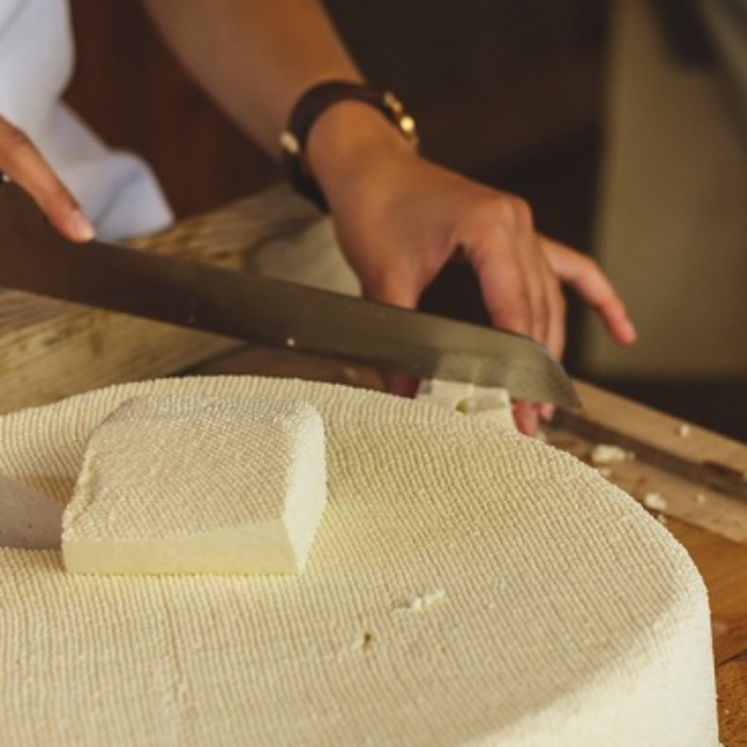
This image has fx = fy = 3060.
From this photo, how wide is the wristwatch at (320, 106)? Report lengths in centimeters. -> about 6.0 cm
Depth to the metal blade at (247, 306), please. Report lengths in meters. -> about 1.378 m
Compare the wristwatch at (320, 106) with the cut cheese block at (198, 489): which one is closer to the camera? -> the cut cheese block
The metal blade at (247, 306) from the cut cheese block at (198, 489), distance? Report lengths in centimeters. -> about 25.3 cm
